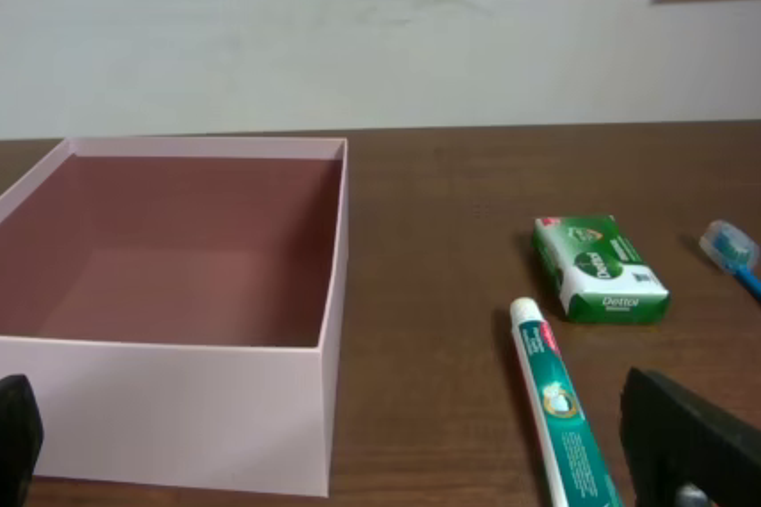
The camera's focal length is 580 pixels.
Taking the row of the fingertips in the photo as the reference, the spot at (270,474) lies below it.
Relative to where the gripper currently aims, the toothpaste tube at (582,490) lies 11.3 cm to the right and 14.3 cm down.
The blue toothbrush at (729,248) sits 40.8 cm from the gripper's fingertips.
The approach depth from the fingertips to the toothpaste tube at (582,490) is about 9.8 cm.
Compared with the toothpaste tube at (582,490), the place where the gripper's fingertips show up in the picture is higher.
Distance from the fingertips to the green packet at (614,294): 30.1 cm.
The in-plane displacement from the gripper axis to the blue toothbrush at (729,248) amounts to 28.0 cm to the right and 12.3 cm down.
